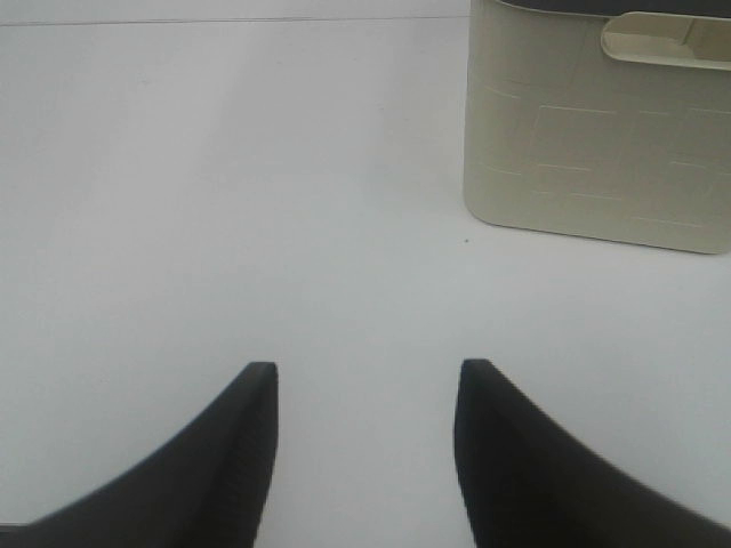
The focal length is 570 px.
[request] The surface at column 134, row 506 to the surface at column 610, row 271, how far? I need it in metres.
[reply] 0.426 meters
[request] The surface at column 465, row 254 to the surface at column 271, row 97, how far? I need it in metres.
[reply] 0.272 meters
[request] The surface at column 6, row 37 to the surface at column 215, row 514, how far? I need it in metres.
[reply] 0.765 meters
